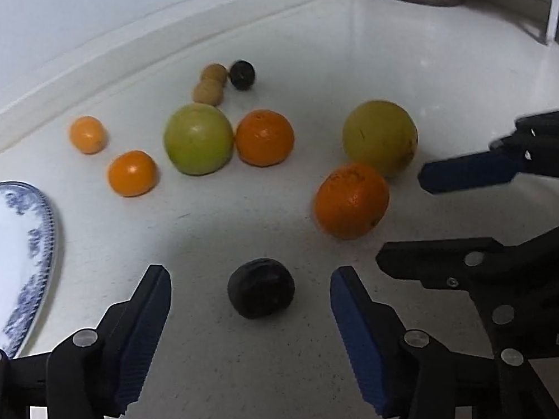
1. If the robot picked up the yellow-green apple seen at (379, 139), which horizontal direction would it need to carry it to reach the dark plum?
left
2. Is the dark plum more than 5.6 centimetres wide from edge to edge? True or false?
false
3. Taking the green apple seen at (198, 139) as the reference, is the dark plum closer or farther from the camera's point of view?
closer
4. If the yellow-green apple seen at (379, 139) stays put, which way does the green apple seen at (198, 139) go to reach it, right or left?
right
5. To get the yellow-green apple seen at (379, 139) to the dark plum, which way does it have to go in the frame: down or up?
down
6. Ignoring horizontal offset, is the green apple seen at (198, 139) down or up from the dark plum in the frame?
up
